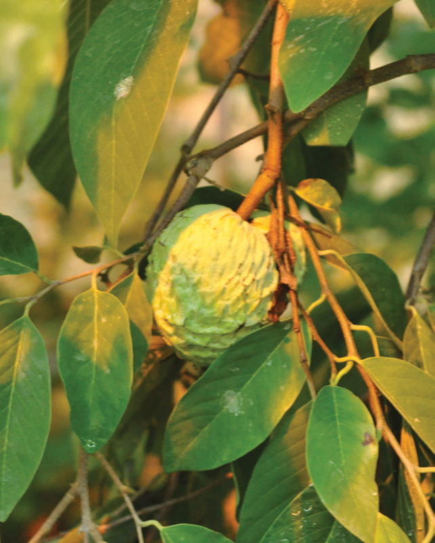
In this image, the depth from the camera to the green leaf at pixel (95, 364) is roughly 372 millimetres.
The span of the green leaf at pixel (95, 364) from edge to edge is 34 millimetres.
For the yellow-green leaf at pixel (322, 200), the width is 15 millimetres.
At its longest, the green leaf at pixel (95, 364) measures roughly 76 millimetres.
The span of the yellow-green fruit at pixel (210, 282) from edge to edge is 63 millimetres.
